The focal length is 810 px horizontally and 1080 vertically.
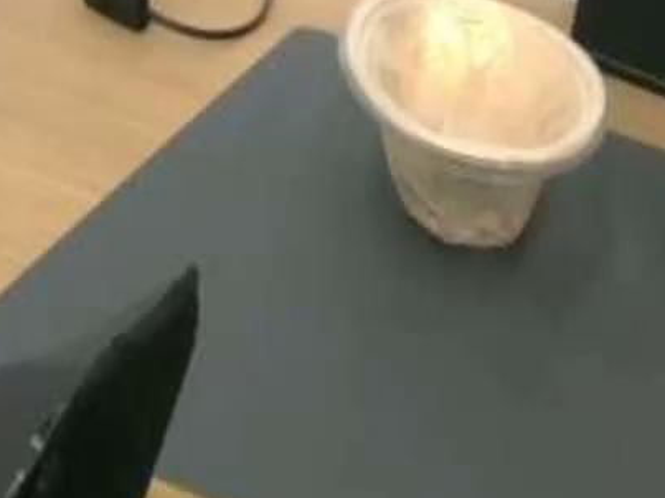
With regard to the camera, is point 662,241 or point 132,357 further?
point 662,241

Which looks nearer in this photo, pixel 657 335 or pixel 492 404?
pixel 492 404

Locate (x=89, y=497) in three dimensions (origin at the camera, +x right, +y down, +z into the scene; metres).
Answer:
(-0.029, 0.023, 0.101)

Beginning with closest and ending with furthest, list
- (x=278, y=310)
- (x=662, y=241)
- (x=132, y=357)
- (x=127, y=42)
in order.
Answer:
(x=132, y=357) < (x=278, y=310) < (x=662, y=241) < (x=127, y=42)

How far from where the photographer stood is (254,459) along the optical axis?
0.315m

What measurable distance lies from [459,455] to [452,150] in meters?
0.106

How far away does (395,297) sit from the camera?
40.4cm

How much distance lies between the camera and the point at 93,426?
0.102m

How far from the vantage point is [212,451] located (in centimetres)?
31.6

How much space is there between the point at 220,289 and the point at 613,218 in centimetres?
25.4

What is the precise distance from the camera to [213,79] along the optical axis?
1.855 ft

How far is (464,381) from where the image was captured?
36.1cm

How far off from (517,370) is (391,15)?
21.0 centimetres

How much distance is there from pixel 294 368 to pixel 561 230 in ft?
0.663

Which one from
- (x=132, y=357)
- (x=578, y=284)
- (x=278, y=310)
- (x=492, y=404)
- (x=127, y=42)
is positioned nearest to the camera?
(x=132, y=357)

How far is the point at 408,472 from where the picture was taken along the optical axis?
31.7 cm

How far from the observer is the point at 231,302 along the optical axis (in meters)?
0.386

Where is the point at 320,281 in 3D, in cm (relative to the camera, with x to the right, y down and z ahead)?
(-0.4, 1.3, 40.6)

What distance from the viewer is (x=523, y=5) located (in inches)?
31.68

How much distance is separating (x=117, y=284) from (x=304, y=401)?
10.3 centimetres

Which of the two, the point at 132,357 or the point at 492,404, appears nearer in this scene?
the point at 132,357

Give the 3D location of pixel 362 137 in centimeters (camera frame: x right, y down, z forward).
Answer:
(2.1, -5.4, 52.9)

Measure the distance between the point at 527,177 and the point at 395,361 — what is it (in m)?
0.090
